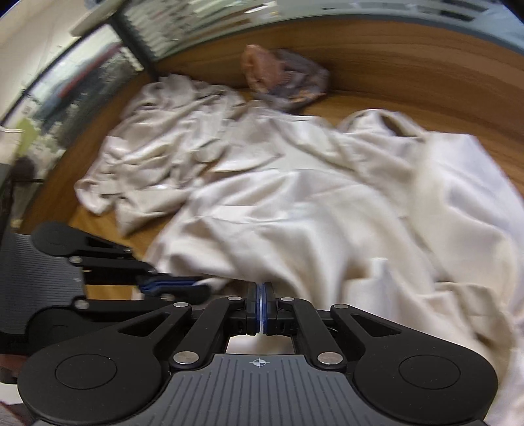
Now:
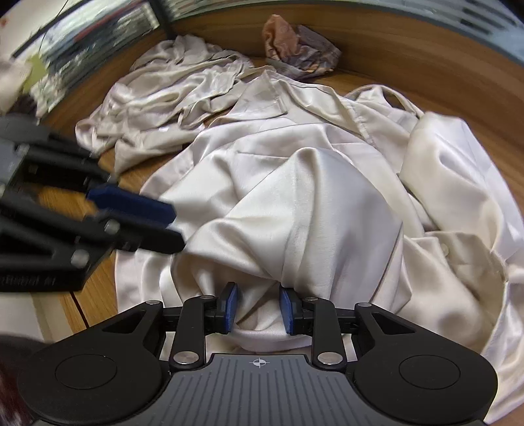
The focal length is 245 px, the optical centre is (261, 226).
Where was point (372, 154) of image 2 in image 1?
[373, 202]
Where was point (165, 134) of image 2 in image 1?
[161, 194]
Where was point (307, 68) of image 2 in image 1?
[296, 97]
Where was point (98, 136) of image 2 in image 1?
[98, 194]
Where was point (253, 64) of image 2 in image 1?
[242, 98]
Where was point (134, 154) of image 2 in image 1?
[135, 217]
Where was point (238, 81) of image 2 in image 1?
[228, 121]
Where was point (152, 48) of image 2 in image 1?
[138, 93]
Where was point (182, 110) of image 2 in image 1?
[175, 164]
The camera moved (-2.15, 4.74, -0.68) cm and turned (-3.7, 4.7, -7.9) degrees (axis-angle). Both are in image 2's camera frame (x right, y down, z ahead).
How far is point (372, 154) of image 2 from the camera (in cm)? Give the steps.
Same point in image 1: (373, 202)
Lens distortion: too large to triangulate
Depth ≈ 21.0 cm
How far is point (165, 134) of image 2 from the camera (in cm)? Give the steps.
Same point in image 1: (161, 194)
Lens distortion: too large to triangulate
Depth ≈ 33.7 cm
